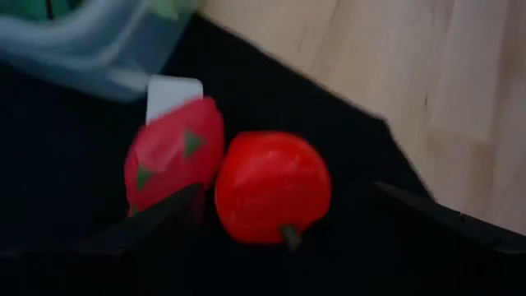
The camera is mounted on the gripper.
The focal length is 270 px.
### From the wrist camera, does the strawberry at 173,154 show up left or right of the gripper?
Left

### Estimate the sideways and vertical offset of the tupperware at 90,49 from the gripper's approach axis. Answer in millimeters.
91 millimeters left and 57 millimeters up

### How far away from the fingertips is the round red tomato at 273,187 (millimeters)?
Approx. 11 millimeters

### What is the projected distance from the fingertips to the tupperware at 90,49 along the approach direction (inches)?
Approx. 1.3 inches

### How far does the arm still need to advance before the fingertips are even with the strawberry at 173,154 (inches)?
Approx. 0.9 inches

